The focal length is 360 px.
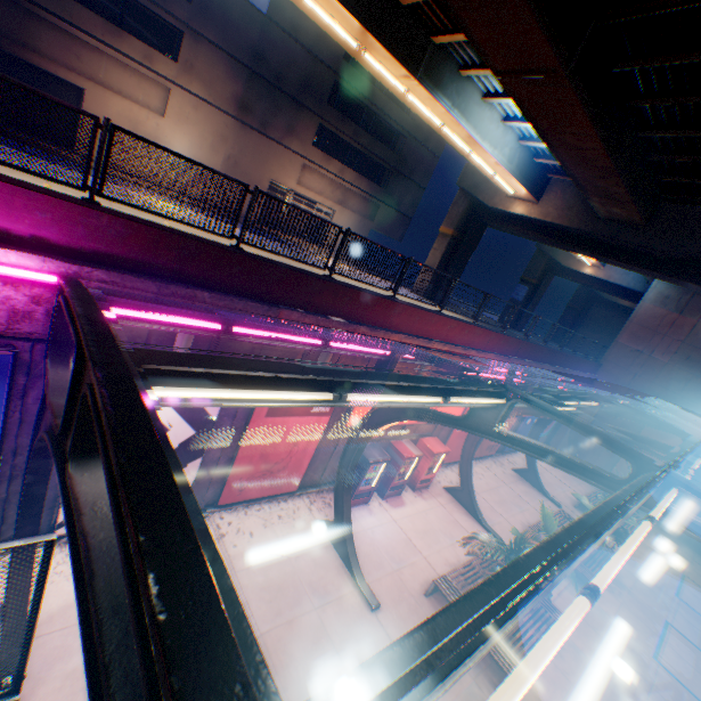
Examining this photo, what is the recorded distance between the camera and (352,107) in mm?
28690

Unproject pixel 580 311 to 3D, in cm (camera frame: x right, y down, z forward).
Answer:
(2787, -470, 4373)

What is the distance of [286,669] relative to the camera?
7.58 m

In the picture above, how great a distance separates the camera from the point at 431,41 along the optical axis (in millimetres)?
12223

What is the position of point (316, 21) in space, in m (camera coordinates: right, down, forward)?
(-1.10, -10.62, 11.69)

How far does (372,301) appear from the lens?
32.8 feet

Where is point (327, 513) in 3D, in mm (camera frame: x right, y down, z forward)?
(-747, 5338, 12008)

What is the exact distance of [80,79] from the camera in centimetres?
1924

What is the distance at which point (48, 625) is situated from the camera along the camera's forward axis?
6719 millimetres

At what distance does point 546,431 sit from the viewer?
25.6m

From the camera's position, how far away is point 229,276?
739cm

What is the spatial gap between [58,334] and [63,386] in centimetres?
82

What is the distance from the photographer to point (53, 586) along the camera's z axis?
7269 mm

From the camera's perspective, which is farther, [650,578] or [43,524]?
[650,578]

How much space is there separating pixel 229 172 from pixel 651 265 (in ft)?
83.9

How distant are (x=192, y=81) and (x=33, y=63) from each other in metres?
7.44

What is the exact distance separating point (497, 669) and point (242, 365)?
36.3 ft

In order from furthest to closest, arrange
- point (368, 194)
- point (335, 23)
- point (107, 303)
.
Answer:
point (368, 194) > point (335, 23) > point (107, 303)

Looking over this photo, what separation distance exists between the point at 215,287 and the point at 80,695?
23.7 feet

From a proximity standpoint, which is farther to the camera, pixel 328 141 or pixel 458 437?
pixel 328 141

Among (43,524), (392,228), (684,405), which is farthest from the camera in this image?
(392,228)

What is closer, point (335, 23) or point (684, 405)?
point (335, 23)

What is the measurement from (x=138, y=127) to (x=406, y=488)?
24745mm
